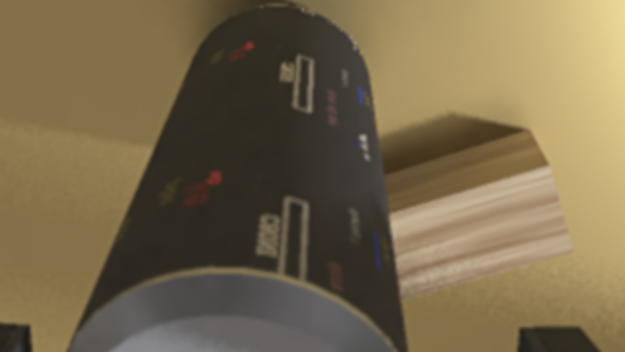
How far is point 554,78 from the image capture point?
22.9cm

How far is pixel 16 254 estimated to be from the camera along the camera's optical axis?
10.26 inches

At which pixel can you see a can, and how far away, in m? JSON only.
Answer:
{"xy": [250, 293], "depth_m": 0.104}

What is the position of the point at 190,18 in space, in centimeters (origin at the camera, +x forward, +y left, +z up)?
(22.2, 3.4, 4.4)

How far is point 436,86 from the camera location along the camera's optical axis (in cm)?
23.1

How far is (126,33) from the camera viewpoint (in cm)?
22.4

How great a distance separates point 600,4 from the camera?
21.9 centimetres

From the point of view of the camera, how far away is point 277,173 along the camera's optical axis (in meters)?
0.130

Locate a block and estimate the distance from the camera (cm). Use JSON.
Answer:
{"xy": [475, 215], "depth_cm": 22.4}

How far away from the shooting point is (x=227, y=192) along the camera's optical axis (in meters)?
0.124

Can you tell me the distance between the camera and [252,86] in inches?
6.41
